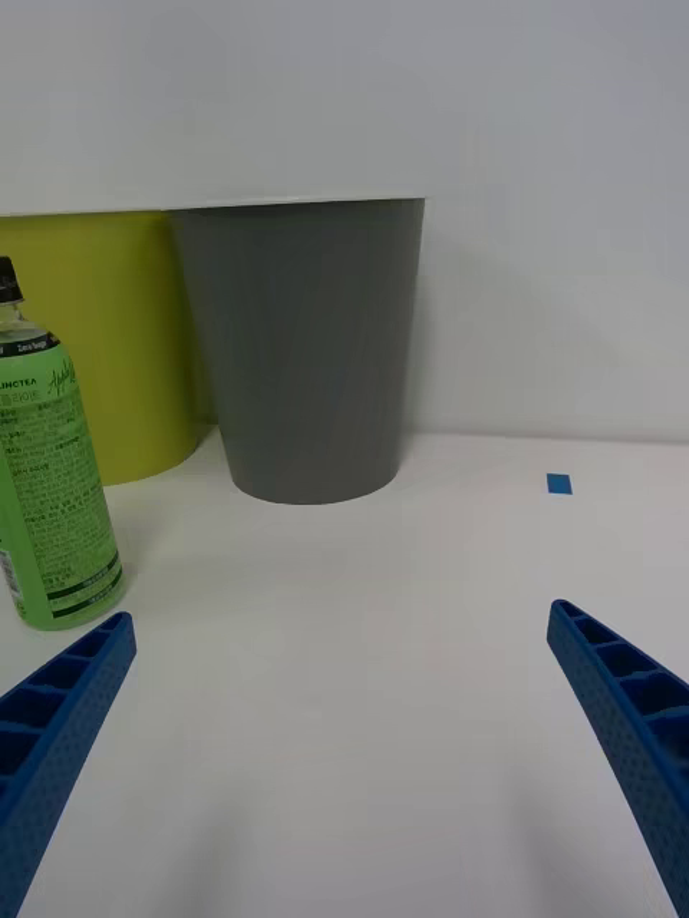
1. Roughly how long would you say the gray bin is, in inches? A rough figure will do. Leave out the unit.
9
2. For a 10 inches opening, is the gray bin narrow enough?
Yep
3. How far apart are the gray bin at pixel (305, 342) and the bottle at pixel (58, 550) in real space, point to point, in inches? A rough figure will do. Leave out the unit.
8
